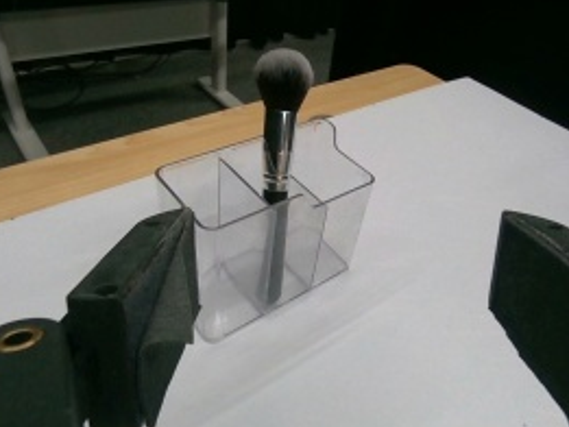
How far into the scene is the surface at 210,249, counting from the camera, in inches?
Around 9.7 in.

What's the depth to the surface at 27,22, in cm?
Its depth is about 147.2 cm.

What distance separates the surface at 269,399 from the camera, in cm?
Roughly 27.8 cm.

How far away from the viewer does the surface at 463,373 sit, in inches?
The surface at 463,373 sits about 12.0 in away.

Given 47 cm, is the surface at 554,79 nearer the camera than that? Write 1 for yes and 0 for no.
0

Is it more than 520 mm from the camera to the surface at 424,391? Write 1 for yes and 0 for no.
0

